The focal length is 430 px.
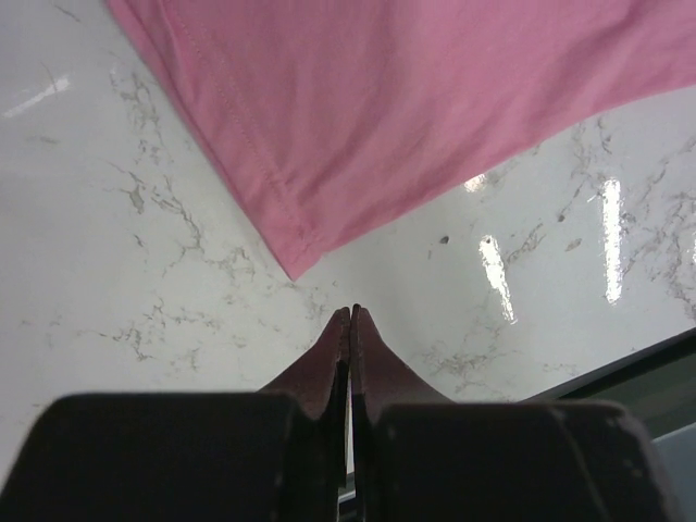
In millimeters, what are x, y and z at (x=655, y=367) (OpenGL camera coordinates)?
(252, -87, -354)

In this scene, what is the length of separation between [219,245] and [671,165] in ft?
0.835

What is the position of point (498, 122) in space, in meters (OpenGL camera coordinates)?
(0.069, 0.067, -0.203)

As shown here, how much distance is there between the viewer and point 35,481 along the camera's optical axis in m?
0.030

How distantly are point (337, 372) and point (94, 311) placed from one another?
0.186 meters

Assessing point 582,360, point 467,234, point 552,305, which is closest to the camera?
point 467,234

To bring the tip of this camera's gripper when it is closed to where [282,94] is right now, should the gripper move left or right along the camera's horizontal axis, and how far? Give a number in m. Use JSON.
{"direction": "left", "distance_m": 0.028}

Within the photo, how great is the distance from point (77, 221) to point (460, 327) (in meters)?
0.224

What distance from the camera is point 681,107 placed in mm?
220

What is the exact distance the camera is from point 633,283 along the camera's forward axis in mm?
291

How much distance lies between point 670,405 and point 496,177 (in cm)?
32.4

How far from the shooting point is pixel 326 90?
7.12 inches

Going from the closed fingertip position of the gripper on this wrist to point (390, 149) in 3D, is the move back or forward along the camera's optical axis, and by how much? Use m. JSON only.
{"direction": "forward", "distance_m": 0.051}

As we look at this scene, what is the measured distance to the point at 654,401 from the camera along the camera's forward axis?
1.249 feet

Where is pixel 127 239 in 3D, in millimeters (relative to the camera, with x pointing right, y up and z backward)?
(-108, 11, -202)

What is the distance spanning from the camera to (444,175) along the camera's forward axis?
21.2 cm

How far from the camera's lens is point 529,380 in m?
0.330

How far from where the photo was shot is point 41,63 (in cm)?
15.7

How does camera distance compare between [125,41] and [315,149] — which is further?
[315,149]

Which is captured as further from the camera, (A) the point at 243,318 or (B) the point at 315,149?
(A) the point at 243,318

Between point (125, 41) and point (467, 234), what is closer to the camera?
point (125, 41)

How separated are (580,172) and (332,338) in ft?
0.622

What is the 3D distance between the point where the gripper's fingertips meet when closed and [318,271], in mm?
87

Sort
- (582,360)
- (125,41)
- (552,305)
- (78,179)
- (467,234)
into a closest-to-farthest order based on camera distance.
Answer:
(125,41), (78,179), (467,234), (552,305), (582,360)

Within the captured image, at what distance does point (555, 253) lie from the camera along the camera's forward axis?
26.1cm

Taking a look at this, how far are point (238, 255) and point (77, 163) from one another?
8.0 cm

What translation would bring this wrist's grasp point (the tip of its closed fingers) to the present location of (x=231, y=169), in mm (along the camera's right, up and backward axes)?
(-54, 61, -43)
